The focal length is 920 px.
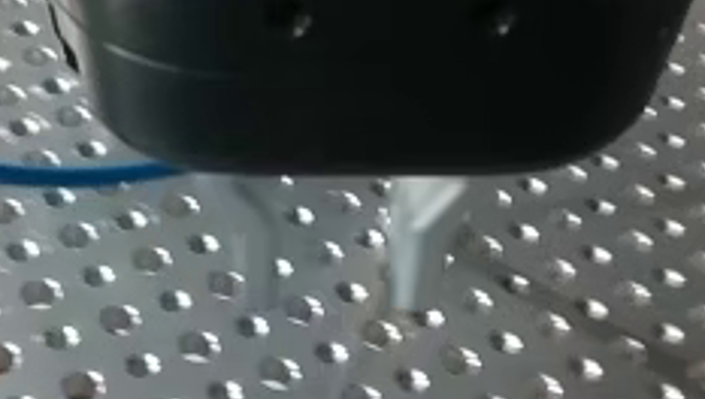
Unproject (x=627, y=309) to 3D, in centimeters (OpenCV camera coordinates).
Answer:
(7.1, 2.9, 24.5)

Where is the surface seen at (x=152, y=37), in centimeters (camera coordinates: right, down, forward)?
(-1.7, -1.4, 7.9)

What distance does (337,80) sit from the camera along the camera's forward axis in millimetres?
84

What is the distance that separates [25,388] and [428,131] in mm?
137

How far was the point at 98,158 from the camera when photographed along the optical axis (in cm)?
24.3

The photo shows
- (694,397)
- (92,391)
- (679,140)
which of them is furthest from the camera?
(679,140)

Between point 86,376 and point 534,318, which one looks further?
point 534,318

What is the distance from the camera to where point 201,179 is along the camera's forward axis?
0.804ft

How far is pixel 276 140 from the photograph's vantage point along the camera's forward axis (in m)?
0.089

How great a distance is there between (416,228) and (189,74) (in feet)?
0.553

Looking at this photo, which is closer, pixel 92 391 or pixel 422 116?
pixel 422 116

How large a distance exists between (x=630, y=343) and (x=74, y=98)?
163 millimetres

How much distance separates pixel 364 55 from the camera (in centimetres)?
8.2

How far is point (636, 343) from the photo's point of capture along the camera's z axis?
0.238 meters

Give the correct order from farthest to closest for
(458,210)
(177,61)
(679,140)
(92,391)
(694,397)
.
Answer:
(679,140), (458,210), (694,397), (92,391), (177,61)

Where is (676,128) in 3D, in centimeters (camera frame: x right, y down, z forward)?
(10.2, -2.2, 30.4)

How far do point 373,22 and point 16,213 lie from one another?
0.173 m

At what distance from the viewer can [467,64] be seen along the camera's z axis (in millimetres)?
83

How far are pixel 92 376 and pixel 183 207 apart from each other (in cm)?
5.8

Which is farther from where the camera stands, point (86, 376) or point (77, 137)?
point (77, 137)

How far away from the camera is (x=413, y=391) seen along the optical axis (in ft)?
0.701

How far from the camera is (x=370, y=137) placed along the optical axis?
0.292 feet

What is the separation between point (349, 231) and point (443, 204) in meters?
0.027
